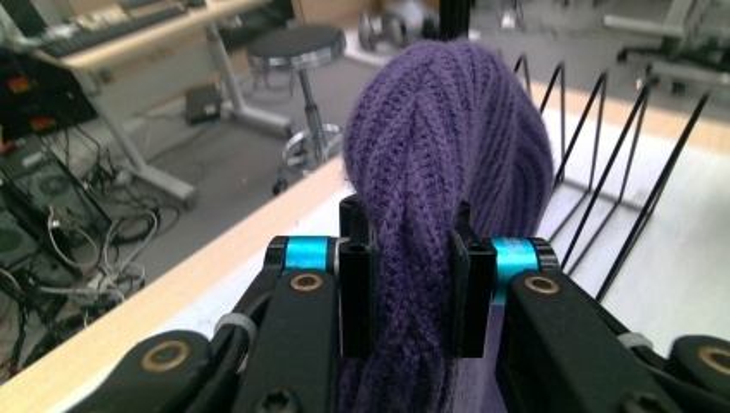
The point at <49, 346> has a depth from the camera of 109.9 cm.
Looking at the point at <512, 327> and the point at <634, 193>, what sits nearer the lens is the point at <512, 327>.
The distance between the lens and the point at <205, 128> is 203.0 cm.
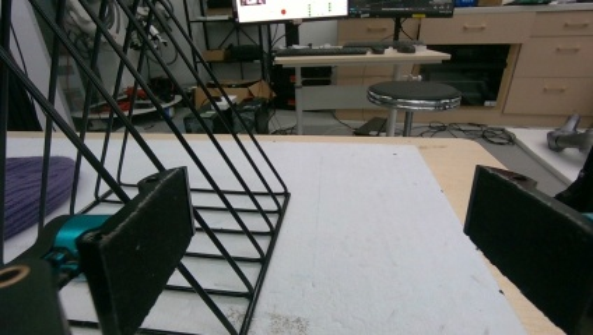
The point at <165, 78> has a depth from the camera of 316.9 cm.
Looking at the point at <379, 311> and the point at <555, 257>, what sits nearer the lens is the point at <555, 257>.
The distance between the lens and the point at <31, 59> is 176.1 cm.
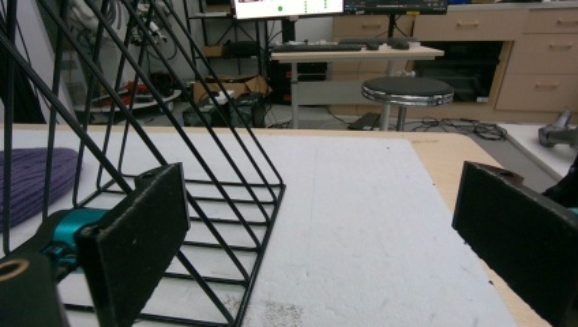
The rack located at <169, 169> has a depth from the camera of 8.2 cm.
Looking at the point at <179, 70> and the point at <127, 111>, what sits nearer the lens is the point at <127, 111>.
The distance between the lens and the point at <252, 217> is 26.5 cm.
